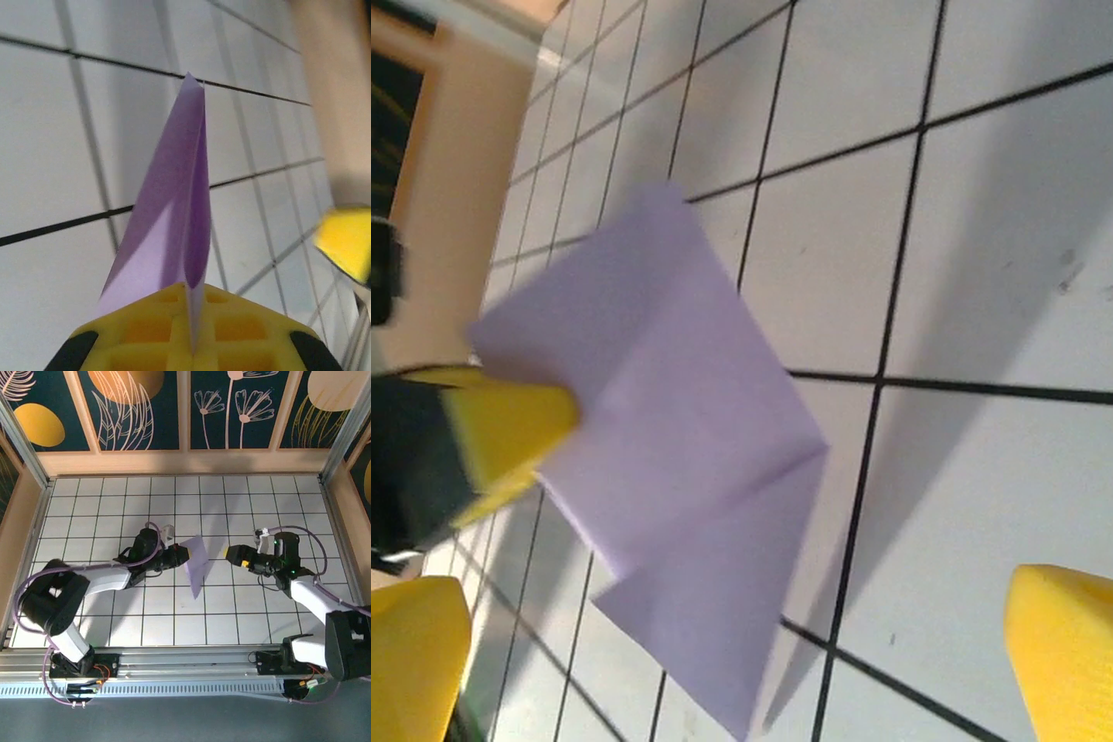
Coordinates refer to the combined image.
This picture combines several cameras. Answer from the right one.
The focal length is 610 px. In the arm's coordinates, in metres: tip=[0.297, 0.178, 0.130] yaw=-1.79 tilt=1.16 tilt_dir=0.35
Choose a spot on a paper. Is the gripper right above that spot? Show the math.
Paper: pixel (673, 449)
Going straight down, the gripper lands at: (1081, 615)
Gap right in the picture ≈ -0.081 m
Gap up in the picture ≈ 0.053 m
Picture right, in the arm's axes = (cos(yaw), sin(yaw)) = (cos(-1.79), sin(-1.79)) = (-0.217, -0.976)
Picture up, in the arm's axes = (-sin(yaw), cos(yaw)) = (0.976, -0.217)
Move = gap right · picture right + gap up · picture up = -0.081 · (-0.217, -0.976) + 0.053 · (0.976, -0.217) = (0.069, 0.068) m
Target = tip + move = (0.297, 0.178) + (0.069, 0.068) = (0.366, 0.246) m
Distance to move = √(0.069² + 0.068²) = 0.097 m
Lined up (within 0.02 m)? 0.097 ≥ 0.02, so no
